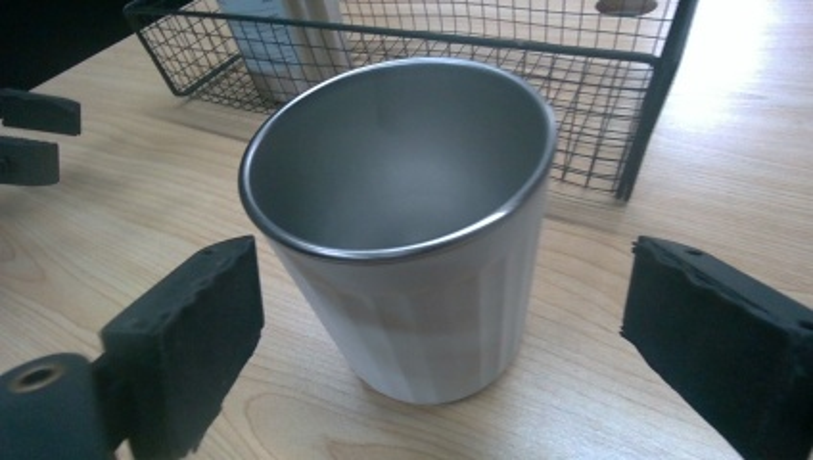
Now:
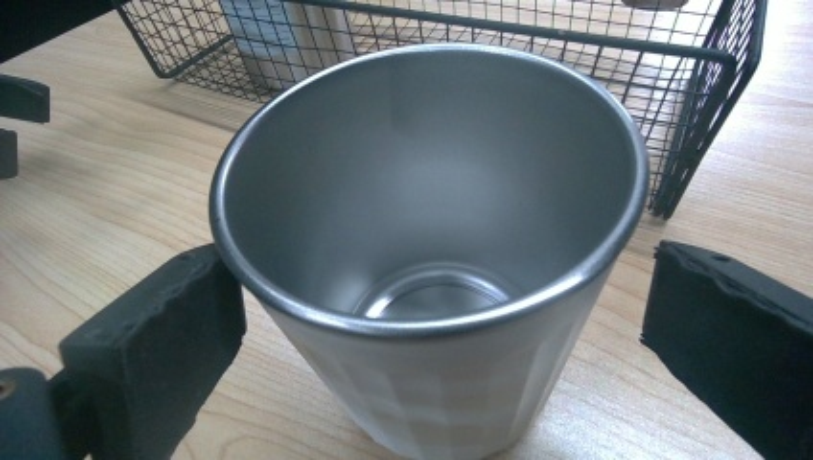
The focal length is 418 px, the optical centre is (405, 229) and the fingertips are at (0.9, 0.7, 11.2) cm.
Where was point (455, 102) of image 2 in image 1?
[426, 105]
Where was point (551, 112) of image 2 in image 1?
[499, 109]
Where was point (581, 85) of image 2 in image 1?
[516, 87]
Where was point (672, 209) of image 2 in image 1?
[629, 192]
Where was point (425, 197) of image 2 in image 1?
[409, 185]
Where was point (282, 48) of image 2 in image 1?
[286, 65]
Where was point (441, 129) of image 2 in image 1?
[418, 128]
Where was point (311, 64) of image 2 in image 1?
[312, 78]
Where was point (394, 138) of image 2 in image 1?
[379, 138]
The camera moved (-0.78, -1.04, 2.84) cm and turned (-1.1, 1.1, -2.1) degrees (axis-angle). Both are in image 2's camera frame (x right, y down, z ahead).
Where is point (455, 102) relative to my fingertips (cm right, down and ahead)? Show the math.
In image 1: (426, 105)
Lens distortion: small
Corrected for the turn = (426, 105) rotated by (1.1, -1.1, 2.1) degrees = (423, 97)
Shift in x = 423 - 455 = -32 px
Pixels from centre = 423 - 405 = 18 px
Depth = (focal length · move right - pixels from centre · move ahead) / shift = (418 · (-0.78) - 18 · 2.84) / (-32) = (-326.04 - 51.12) / (-32) = -377.16 / (-32) = 11.8 cm
Right of the camera = (x - centre x) · depth / focal length = (455 - 405) · 11.8 / 418 = 1.4 cm
Down from the camera = (y - centre y) · depth / focal length = (102 - 229) · 11.8 / 418 = -3.6 cm
Offset = (right, down, depth) - fingertips = (1.4, -3.6, 11.8) - (0.9, 0.7, 11.2) = (0.5, -4.3, 0.6) cm
If I closed now, would that point be between the fingertips? no
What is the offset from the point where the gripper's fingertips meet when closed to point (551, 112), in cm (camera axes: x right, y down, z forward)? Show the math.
In image 1: (499, 109)
Lens distortion: small
Corrected for the turn = (499, 109) rotated by (1.1, -1.1, 2.1) degrees = (496, 104)
Shift in x = 496 - 551 = -55 px
Pixels from centre = 496 - 405 = 91 px
Depth = (focal length · move right - pixels from centre · move ahead) / shift = (418 · (-0.78) - 91 · 2.84) / (-55) = (-326.04 - 258.44) / (-55) = -584.48 / (-55) = 10.6 cm
Right of the camera = (x - centre x) · depth / focal length = (551 - 405) · 10.6 / 418 = 3.7 cm
Down from the camera = (y - centre y) · depth / focal length = (112 - 229) · 10.6 / 418 = -3.0 cm
Offset = (right, down, depth) - fingertips = (3.7, -3.0, 10.6) - (0.9, 0.7, 11.2) = (2.8, -3.7, -0.6) cm
If I closed now, would that point be between the fingertips? no
